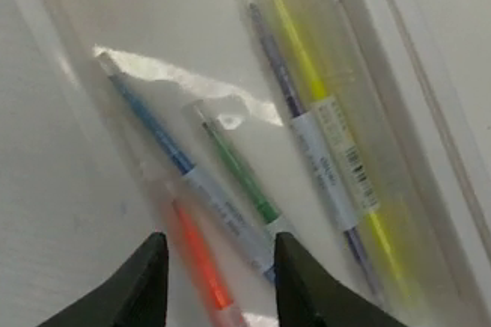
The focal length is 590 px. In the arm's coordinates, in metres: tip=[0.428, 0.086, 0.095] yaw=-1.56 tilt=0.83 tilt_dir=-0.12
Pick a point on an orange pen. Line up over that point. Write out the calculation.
Orange pen: pixel (226, 315)
Spot straight below the gripper: (196, 199)
Offset right in the image ≈ 0.012 m
Offset up in the image ≈ -0.046 m
Image right, in the arm's axes = (cos(yaw), sin(yaw)) = (cos(-1.56), sin(-1.56)) = (0.011, -1.000)
Image up, in the arm's axes = (-sin(yaw), cos(yaw)) = (1.000, 0.011)
Move = offset right × image right + offset up × image up = 0.012 × (0.011, -1.000) + (-0.046) × (1.000, 0.011) = (-0.046, -0.013) m
New position = tip + move = (0.428, 0.086) + (-0.046, -0.013) = (0.382, 0.073) m
Length of the move = √((-0.046)² + (-0.013)²) = 0.048 m
Already lined up (within 0.02 m)? 0.048 ≥ 0.02, so no
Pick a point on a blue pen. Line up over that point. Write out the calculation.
Blue pen: pixel (204, 184)
Spot straight below the gripper: (196, 199)
Offset right in the image ≈ 0.002 m
Offset up in the image ≈ 0.006 m
Image right, in the arm's axes = (cos(yaw), sin(yaw)) = (cos(-1.56), sin(-1.56)) = (0.011, -1.000)
Image up, in the arm's axes = (-sin(yaw), cos(yaw)) = (1.000, 0.011)
Move = offset right × image right + offset up × image up = 0.002 × (0.011, -1.000) + 0.006 × (1.000, 0.011) = (0.006, -0.002) m
New position = tip + move = (0.428, 0.086) + (0.006, -0.002) = (0.434, 0.084) m
Length of the move = √(0.006² + (-0.002)²) = 0.006 m
Already lined up (within 0.02 m)? 0.006 < 0.02, so yes
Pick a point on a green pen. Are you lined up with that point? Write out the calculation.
Green pen: pixel (240, 169)
Spot straight below the gripper: (196, 199)
Offset right in the image ≈ 0.017 m
Offset up in the image ≈ 0.011 m
Image right, in the arm's axes = (cos(yaw), sin(yaw)) = (cos(-1.56), sin(-1.56)) = (0.011, -1.000)
Image up, in the arm's axes = (-sin(yaw), cos(yaw)) = (1.000, 0.011)
Move = offset right × image right + offset up × image up = 0.017 × (0.011, -1.000) + 0.011 × (1.000, 0.011) = (0.011, -0.017) m
New position = tip + move = (0.428, 0.086) + (0.011, -0.017) = (0.439, 0.069) m
Length of the move = √(0.011² + (-0.017)²) = 0.02025 m
Lined up (within 0.02 m)? 0.02025 ≥ 0.02, so no
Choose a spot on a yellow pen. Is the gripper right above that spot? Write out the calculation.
Yellow pen: pixel (327, 107)
Spot straight below the gripper: (196, 199)
Offset right in the image ≈ 0.049 m
Offset up in the image ≈ 0.034 m
Image right, in the arm's axes = (cos(yaw), sin(yaw)) = (cos(-1.56), sin(-1.56)) = (0.011, -1.000)
Image up, in the arm's axes = (-sin(yaw), cos(yaw)) = (1.000, 0.011)
Move = offset right × image right + offset up × image up = 0.049 × (0.011, -1.000) + 0.034 × (1.000, 0.011) = (0.035, -0.049) m
New position = tip + move = (0.428, 0.086) + (0.035, -0.049) = (0.463, 0.037) m
Length of the move = √(0.035² + (-0.049)²) = 0.060 m
Lined up (within 0.02 m)? 0.060 ≥ 0.02, so no
